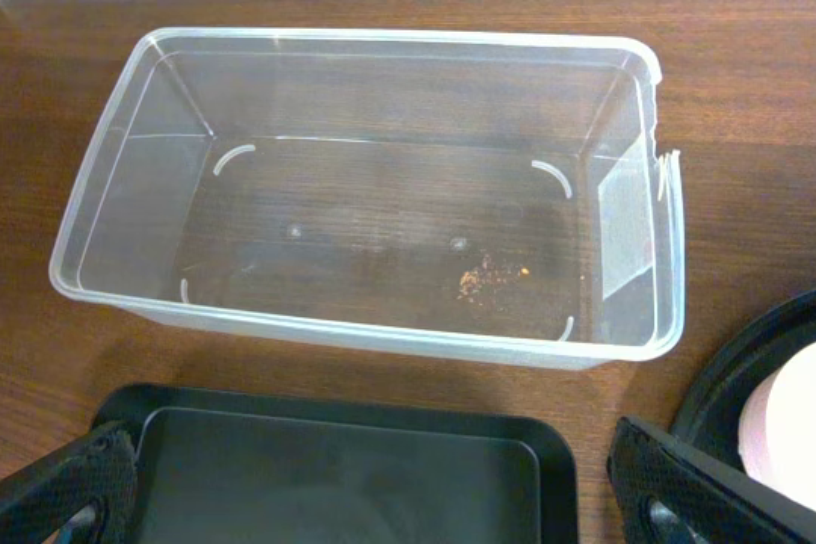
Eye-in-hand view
Question: Left/right offset of the black tray near (265, 469) with respect to the end effector? Reply in plain English.
Answer: For the black tray near (265, 469): 6.8 centimeters to the left.

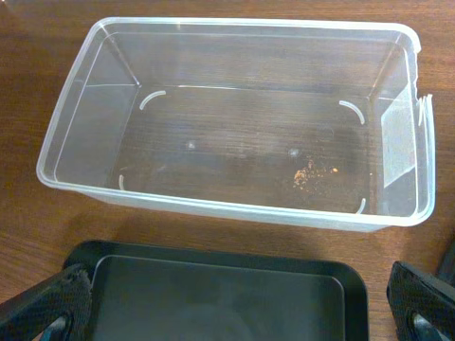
Question: Left/right offset of the black tray near (174, 294) with respect to the end effector? Reply in plain English.
Answer: For the black tray near (174, 294): 6.5 centimeters to the left.

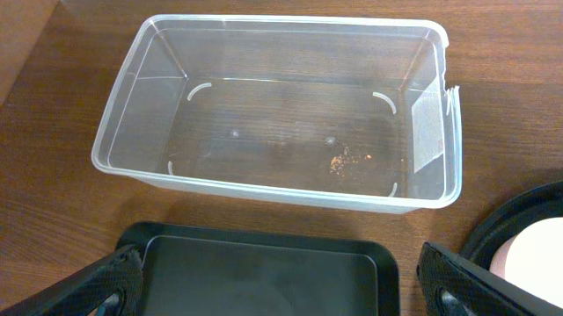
Question: Left/right offset of the black tray near (220, 272) with respect to the end effector? Reply in plain English.
Answer: For the black tray near (220, 272): 6.5 centimeters to the left.

